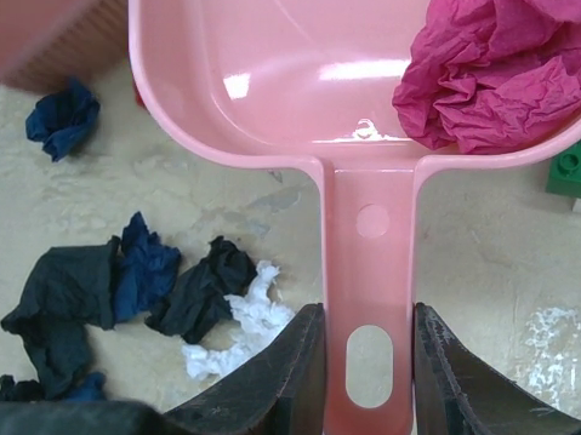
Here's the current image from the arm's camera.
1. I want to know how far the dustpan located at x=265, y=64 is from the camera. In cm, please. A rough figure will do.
17 centimetres
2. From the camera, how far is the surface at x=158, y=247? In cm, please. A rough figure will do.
33 centimetres
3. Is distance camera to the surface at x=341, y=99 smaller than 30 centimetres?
Yes
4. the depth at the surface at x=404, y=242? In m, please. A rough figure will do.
0.13 metres
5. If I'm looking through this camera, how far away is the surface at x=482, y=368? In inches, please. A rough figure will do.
3 inches
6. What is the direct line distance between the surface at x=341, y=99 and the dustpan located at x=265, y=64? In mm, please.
28 millimetres
